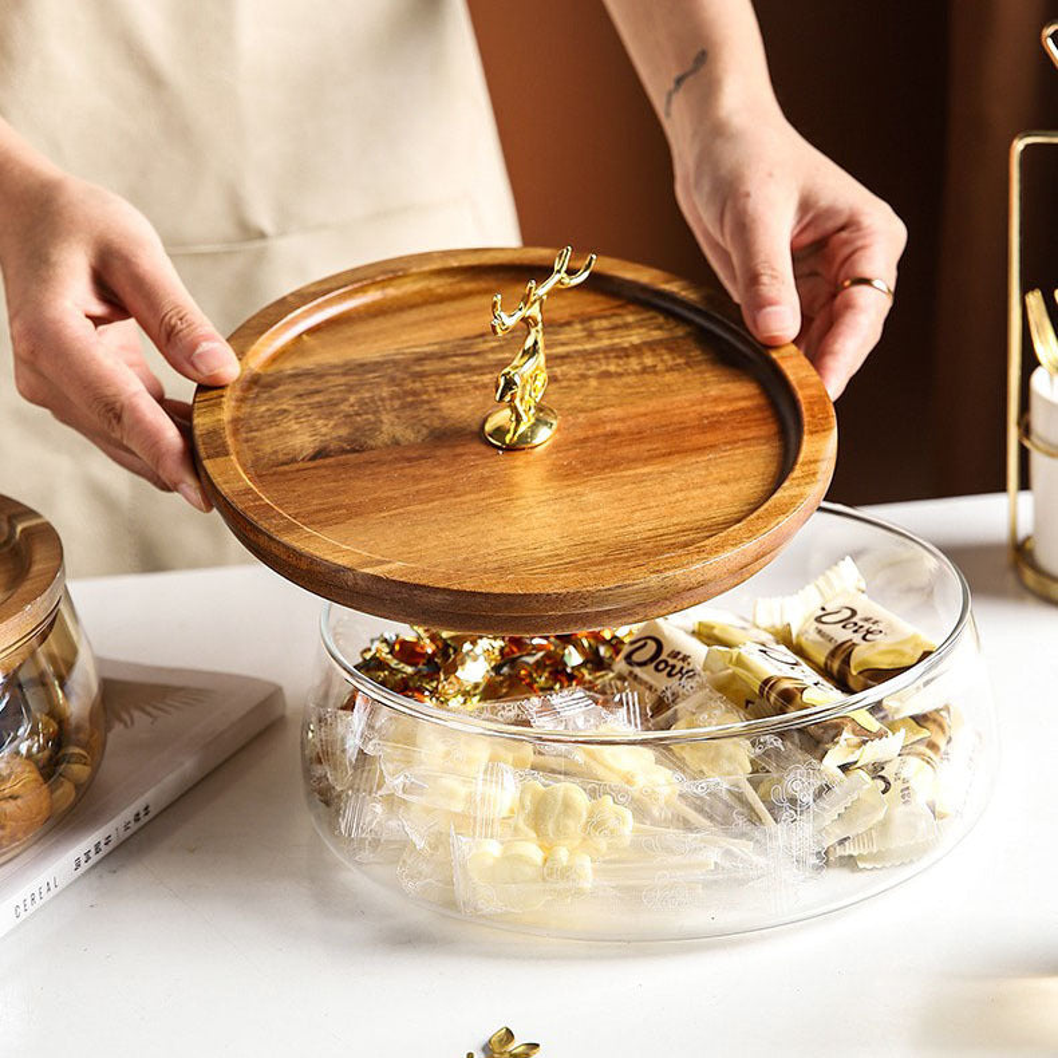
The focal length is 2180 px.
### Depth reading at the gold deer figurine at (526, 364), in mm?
752 mm

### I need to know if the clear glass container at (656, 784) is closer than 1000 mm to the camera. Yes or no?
yes

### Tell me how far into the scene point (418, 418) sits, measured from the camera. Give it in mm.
773 mm

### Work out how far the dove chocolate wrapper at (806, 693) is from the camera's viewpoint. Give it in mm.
730 mm

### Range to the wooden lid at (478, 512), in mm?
720 mm

